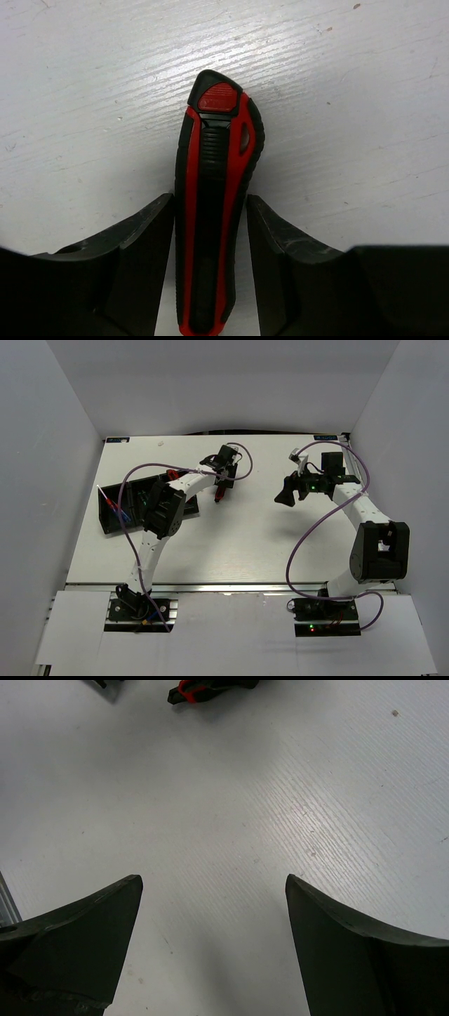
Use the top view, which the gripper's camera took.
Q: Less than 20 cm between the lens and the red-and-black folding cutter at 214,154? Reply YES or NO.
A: YES
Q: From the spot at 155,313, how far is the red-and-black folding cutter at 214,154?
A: 7.2 cm
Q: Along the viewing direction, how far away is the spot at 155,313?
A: 11.2 cm
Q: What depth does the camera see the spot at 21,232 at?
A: 16.1 cm
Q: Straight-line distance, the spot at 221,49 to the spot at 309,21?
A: 4.3 cm
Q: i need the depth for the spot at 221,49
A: 13.2 cm
